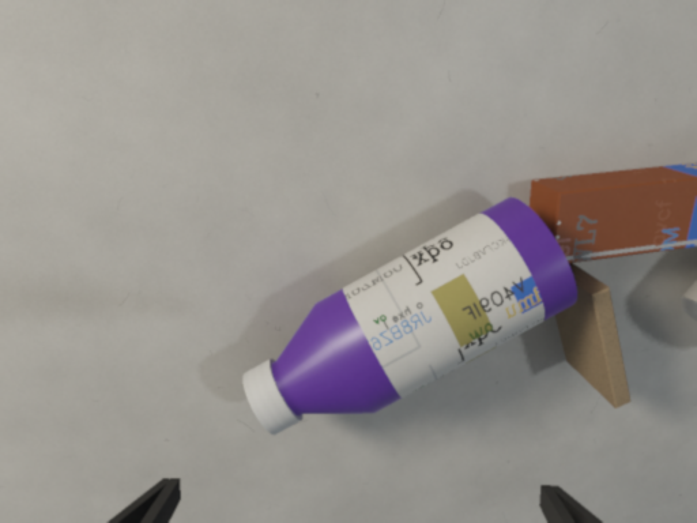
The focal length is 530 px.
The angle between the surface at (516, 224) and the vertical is 26°.
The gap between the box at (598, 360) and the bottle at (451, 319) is 9 mm.
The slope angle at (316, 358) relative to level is 52°.
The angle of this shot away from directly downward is 25°.
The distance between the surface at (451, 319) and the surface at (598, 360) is 93 mm.
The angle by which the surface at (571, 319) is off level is 90°.
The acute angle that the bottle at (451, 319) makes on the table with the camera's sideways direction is 27°.
